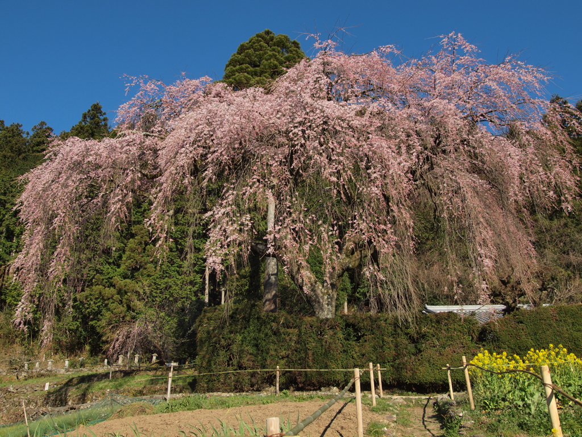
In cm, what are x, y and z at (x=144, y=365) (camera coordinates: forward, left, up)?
(1878, 676, -676)

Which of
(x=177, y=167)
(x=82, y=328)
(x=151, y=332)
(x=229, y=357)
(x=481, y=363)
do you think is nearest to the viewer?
(x=481, y=363)

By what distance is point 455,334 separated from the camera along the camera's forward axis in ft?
29.6

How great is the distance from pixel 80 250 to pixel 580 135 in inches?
461

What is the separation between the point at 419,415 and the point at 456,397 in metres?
0.97

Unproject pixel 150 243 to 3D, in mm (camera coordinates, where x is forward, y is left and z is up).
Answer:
(17703, 6079, -1098)

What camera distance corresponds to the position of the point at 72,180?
8625 mm

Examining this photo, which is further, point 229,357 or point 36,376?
point 36,376

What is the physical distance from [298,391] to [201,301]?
11.8 meters

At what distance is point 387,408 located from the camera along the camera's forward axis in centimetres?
688

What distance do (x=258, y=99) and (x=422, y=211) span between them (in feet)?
15.3

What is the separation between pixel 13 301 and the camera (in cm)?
1991

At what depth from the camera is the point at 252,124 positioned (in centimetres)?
781

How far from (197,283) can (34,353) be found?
8539 millimetres

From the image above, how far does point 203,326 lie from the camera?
10320 millimetres

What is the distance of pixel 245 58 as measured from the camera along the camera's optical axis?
19.7 meters

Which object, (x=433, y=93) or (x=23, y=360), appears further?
(x=23, y=360)

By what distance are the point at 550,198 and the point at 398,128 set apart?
3.73 meters

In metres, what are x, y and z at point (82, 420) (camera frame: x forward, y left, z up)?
(6.29, 3.21, -3.11)

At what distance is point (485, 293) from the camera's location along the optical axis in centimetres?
794

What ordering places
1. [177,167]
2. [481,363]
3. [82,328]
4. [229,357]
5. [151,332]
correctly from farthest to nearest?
[82,328] → [151,332] → [229,357] → [177,167] → [481,363]

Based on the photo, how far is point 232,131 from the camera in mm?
7785

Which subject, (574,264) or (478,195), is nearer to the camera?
(478,195)
